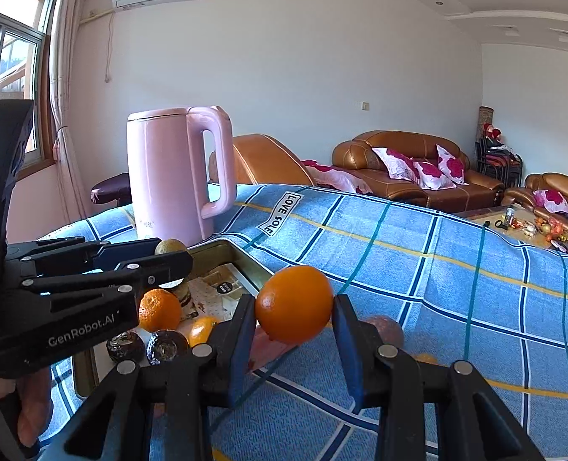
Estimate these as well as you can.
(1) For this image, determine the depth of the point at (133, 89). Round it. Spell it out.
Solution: one hundred sixty-eight centimetres
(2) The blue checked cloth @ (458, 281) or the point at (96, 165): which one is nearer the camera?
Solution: the blue checked cloth @ (458, 281)
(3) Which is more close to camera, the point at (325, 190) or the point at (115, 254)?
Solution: the point at (115, 254)
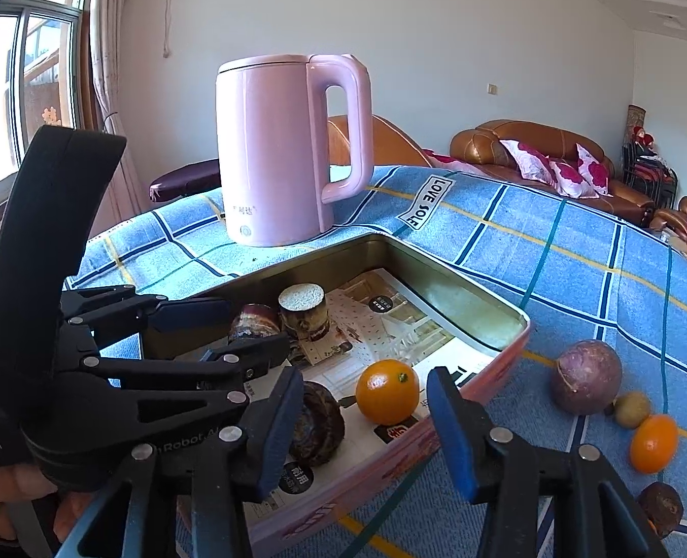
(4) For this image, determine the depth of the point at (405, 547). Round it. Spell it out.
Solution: ten centimetres
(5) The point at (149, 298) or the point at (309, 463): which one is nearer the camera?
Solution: the point at (309, 463)
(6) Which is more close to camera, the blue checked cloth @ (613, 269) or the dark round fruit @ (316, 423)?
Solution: the dark round fruit
